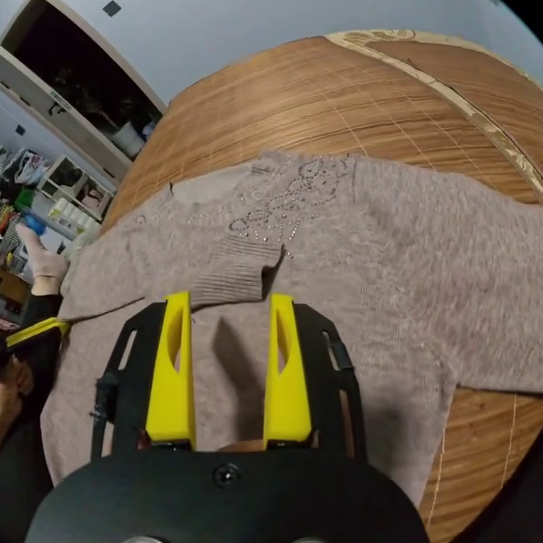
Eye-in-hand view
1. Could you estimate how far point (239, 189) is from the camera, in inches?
10.9in
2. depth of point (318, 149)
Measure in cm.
27.2cm
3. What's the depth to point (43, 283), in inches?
14.9in
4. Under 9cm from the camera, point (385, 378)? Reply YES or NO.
NO
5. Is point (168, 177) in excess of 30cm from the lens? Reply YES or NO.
YES
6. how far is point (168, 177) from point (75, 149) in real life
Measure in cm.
200.6cm
